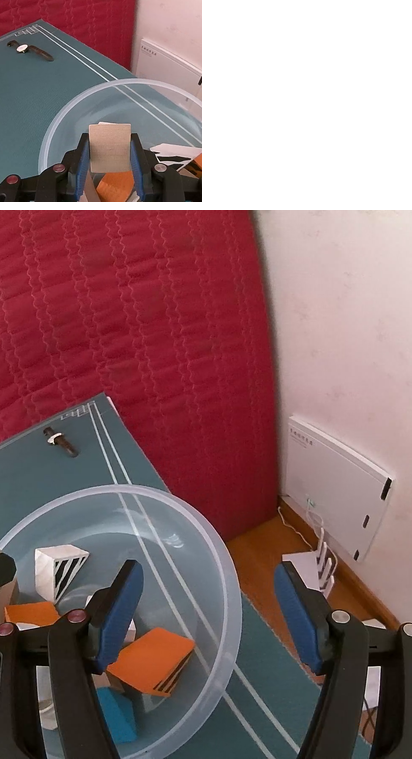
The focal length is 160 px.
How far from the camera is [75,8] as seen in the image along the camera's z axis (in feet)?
1.777

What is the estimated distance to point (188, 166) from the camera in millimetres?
142

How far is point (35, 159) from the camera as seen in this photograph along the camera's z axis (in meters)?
0.179

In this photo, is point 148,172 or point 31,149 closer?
point 148,172

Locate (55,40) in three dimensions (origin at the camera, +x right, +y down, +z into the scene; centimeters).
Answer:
(-11.5, -15.0, 37.3)

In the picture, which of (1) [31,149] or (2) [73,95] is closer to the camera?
(1) [31,149]

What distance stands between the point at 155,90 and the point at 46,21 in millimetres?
476

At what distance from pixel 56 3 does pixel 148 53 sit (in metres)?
0.565

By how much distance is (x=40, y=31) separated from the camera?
41.5 centimetres

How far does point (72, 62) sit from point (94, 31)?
0.424 meters

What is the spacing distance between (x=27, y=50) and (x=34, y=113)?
19.0 cm

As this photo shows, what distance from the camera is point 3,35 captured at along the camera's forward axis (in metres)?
0.423

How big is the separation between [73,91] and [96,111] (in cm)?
6.2

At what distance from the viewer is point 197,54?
61.3cm

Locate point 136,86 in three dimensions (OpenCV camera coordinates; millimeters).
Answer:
(49, -21, 223)

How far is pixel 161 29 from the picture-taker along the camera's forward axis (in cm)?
70.7

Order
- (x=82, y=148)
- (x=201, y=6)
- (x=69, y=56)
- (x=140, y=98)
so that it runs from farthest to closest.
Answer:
(x=201, y=6), (x=69, y=56), (x=140, y=98), (x=82, y=148)

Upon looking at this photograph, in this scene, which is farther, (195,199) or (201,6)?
(201,6)

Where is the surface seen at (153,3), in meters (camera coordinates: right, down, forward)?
(0.253, -0.482, 0.654)

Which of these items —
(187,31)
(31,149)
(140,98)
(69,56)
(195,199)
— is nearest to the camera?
(195,199)

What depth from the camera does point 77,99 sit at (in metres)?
0.197

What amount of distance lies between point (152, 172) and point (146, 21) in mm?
845

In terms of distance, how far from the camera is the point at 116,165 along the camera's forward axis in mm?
114
